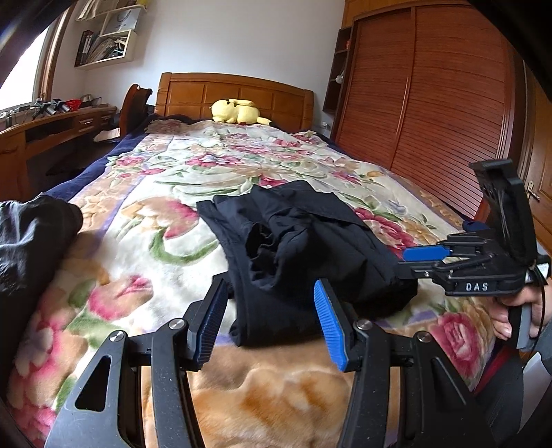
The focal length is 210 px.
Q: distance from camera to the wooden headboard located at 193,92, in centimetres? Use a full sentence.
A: From the lens, the wooden headboard located at 193,92 is about 136.5 cm away.
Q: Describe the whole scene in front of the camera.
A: A bedroom holds a large bed with a floral blanket and a wooden headboard, with a yellow plush toy at its far end. A dark piece of cloth or clothing lies in the middle of the bed, and a black gripper with blue-tipped fingers reaches in from the right. Wooden furniture stands along both sides of the room.
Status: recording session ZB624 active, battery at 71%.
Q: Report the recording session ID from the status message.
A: The recording session ID is ZB624.
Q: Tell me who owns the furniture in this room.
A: Can't tell from the photo.
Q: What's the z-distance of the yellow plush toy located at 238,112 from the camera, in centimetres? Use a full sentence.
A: The range from the camera to the yellow plush toy located at 238,112 is 136.5 cm.
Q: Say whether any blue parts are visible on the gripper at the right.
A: Yes, its fingertips are blue.
